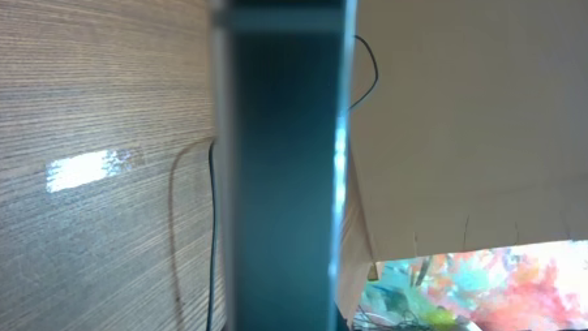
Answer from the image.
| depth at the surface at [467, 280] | 218.8 centimeters. |
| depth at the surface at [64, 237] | 24.7 centimeters. |
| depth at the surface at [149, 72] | 34.5 centimeters. |
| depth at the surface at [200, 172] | 39.3 centimeters. |
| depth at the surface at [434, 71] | 90.4 centimeters. |
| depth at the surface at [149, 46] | 35.1 centimeters. |
